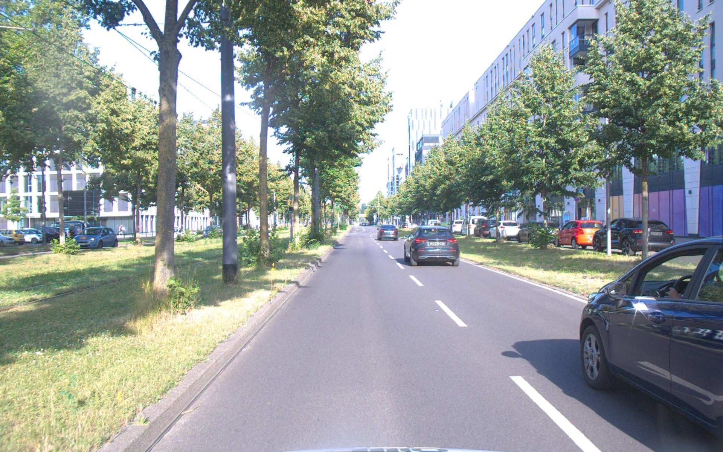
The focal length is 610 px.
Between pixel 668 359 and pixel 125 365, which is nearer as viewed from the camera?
pixel 668 359

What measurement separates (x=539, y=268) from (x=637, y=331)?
1414 cm

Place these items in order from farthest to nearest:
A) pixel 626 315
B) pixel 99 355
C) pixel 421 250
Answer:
pixel 421 250, pixel 99 355, pixel 626 315

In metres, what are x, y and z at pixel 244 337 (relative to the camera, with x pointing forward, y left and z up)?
(7.46, 1.51, -1.35)

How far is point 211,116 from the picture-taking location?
192ft

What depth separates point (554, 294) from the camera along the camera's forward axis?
43.0 feet

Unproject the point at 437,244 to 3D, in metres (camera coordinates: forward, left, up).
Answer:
(21.00, -2.40, -0.72)

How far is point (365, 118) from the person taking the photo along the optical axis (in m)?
26.9

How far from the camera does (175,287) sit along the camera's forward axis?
884 centimetres

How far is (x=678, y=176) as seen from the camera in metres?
41.9

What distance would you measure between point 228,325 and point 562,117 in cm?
2290

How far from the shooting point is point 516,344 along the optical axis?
7.79m

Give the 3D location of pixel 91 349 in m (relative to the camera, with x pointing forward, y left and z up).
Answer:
(6.86, 3.12, -1.37)

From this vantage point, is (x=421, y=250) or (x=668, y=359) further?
(x=421, y=250)

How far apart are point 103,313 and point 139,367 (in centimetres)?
457

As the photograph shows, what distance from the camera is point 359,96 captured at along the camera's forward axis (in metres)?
28.6

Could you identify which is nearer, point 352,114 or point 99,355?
point 99,355

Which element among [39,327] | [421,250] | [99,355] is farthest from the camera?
[421,250]

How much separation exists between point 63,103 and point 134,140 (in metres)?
3.98

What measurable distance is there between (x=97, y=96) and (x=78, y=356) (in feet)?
83.4

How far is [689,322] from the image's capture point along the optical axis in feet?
13.6

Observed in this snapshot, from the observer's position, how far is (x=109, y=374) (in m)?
5.63

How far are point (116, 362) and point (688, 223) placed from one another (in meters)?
42.0
